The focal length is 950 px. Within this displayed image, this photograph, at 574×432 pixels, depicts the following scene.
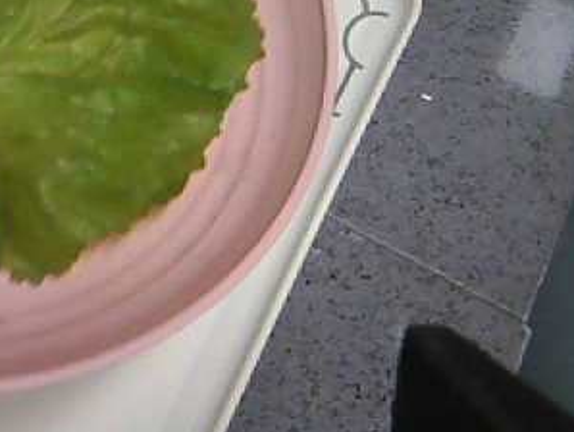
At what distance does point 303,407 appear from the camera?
1.071ft

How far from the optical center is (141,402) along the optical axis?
31.2 centimetres

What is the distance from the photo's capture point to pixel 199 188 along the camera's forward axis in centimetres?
26.6

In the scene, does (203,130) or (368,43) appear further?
(368,43)

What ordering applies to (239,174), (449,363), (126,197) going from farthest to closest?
(239,174), (126,197), (449,363)

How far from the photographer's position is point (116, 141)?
0.263 m

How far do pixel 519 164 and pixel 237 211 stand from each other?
6.41 inches

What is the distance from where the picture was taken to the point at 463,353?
11.4 cm

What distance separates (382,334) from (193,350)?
0.067 meters

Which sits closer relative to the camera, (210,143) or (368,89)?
(210,143)

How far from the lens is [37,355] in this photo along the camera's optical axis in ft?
0.719

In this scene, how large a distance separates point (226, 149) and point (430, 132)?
135mm

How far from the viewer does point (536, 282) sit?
14.41 inches

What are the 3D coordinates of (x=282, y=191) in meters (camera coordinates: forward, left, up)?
(0.256, 0.001, 0.006)

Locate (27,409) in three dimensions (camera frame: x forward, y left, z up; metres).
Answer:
(0.302, 0.083, -0.062)

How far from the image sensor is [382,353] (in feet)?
1.120

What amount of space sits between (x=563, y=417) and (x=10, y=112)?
0.634ft

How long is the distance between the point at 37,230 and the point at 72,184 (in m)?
0.015

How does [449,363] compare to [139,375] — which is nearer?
[449,363]

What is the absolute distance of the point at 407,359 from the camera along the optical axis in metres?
0.114

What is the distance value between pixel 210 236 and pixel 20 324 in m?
0.057

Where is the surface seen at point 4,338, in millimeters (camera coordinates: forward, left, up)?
(223, 67, -30)

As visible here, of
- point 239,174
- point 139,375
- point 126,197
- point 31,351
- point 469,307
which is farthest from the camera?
point 469,307
